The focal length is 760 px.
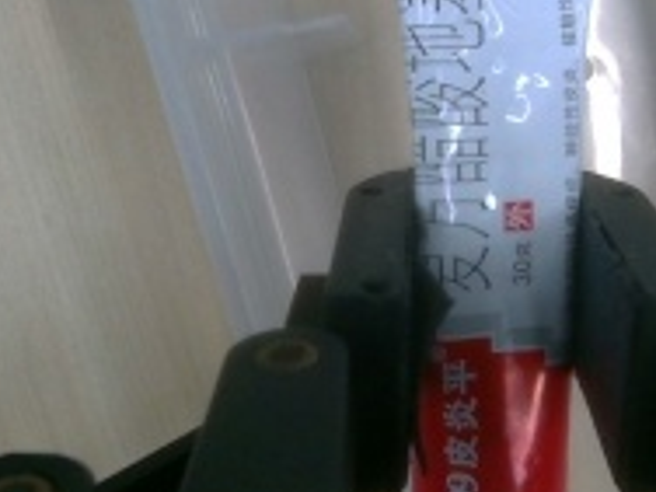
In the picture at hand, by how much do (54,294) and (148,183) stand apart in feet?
0.131

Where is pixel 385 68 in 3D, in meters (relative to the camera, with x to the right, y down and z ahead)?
(0.015, -0.045, 0.189)

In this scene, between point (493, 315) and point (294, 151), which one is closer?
point (493, 315)

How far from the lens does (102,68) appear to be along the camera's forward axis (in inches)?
7.68

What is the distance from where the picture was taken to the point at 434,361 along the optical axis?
0.093 m

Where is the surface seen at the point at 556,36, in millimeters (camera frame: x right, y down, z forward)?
(26, -24, 82)

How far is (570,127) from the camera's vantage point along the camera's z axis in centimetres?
8.6

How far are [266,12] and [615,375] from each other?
0.459 feet

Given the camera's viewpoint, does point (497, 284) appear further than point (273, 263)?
No

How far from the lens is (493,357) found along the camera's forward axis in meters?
0.091

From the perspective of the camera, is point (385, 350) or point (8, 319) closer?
point (385, 350)

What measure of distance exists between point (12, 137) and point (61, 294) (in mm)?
43

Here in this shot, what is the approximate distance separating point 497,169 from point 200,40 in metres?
0.124

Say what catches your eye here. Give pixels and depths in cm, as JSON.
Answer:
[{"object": "tube", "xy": [500, 26], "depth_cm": 8.3}]

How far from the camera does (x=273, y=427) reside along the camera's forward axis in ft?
0.207

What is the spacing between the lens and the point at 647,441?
0.246ft

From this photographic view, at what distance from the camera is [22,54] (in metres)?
0.196

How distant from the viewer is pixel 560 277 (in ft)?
0.296
